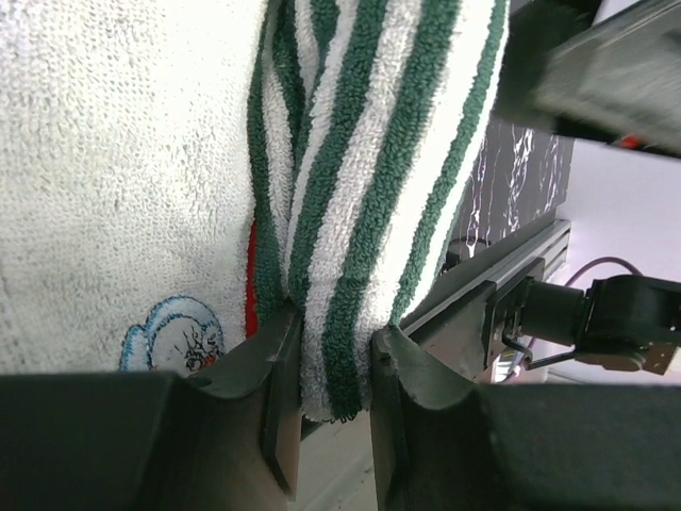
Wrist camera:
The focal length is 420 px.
* **measured depth of point (x=472, y=225):** 337 millimeters.
* **point (x=515, y=64) z-depth:** 191 millimeters.
* **spatial distance point (x=472, y=225) to point (x=120, y=133):** 279 millimeters.
* **more distant of point (x=120, y=133) / point (x=451, y=310):** Point (x=451, y=310).
